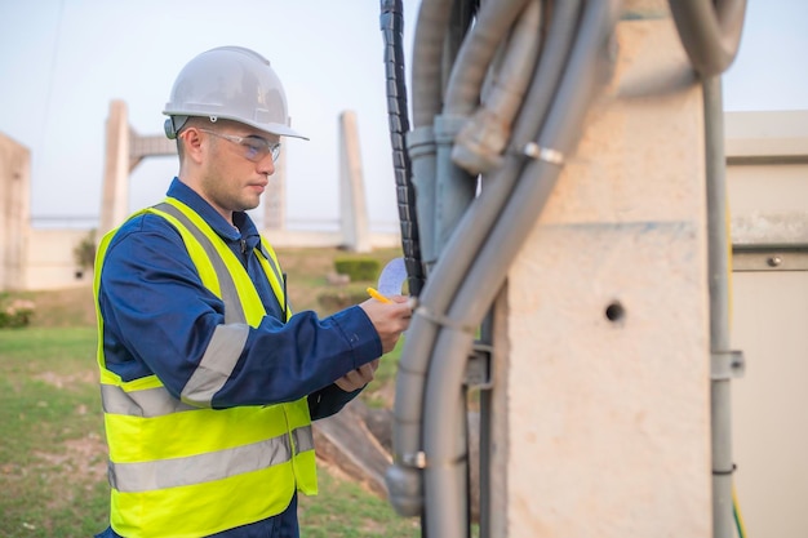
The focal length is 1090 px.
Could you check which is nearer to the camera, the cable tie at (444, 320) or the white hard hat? The cable tie
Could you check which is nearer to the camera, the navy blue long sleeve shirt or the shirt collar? The navy blue long sleeve shirt
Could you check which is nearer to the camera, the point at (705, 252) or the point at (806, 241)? The point at (705, 252)
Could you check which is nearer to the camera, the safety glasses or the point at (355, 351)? The point at (355, 351)
